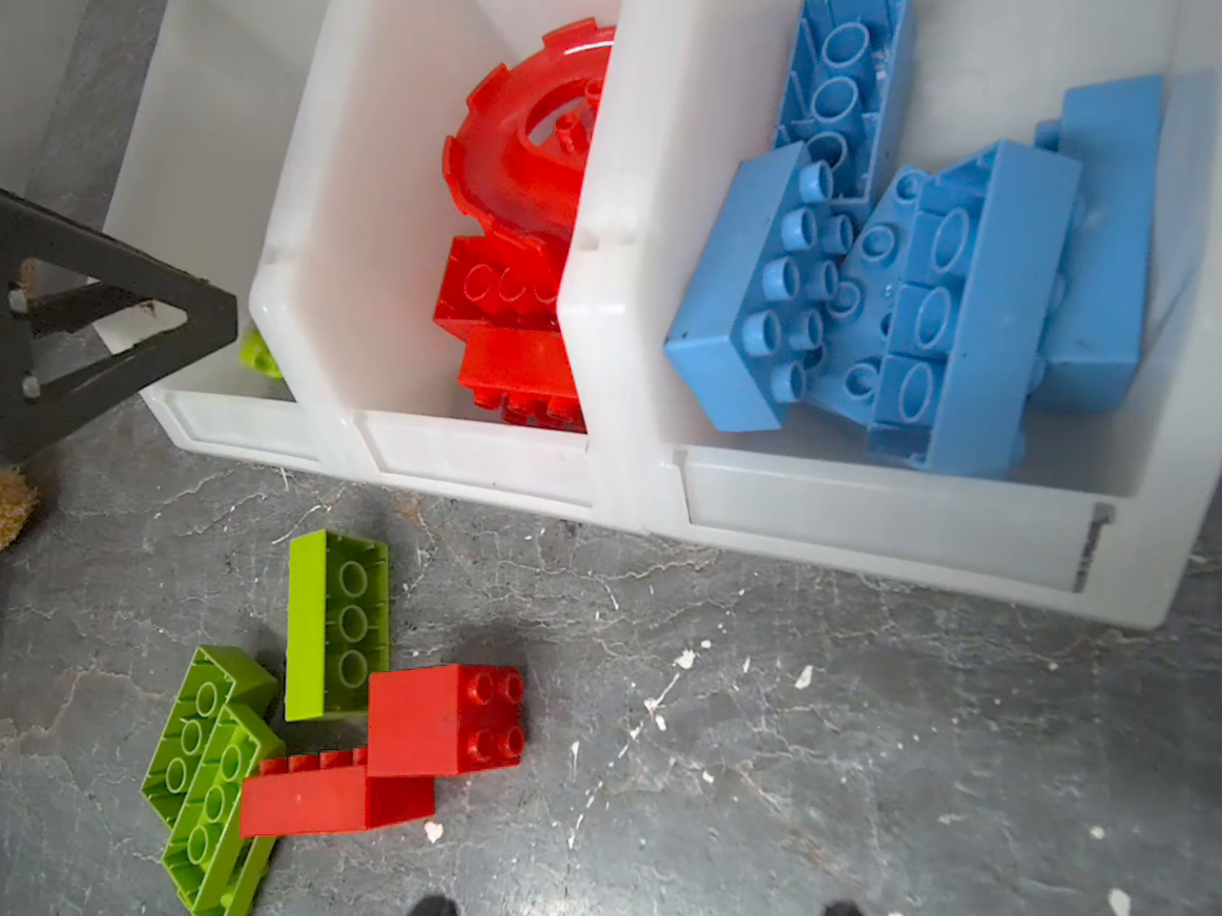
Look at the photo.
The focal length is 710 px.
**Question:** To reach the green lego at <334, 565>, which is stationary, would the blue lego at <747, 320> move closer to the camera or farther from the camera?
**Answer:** farther

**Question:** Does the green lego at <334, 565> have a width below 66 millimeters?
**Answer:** yes

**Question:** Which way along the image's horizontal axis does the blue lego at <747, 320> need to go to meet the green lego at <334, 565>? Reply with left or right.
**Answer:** left

